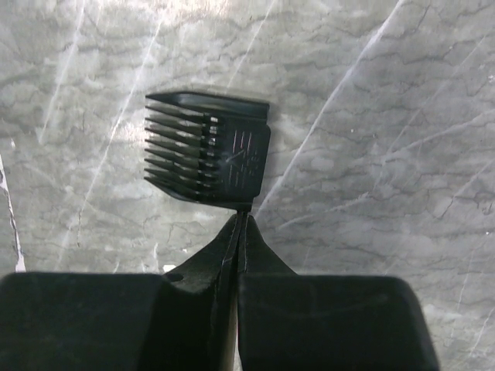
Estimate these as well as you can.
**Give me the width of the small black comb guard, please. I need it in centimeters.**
5.4

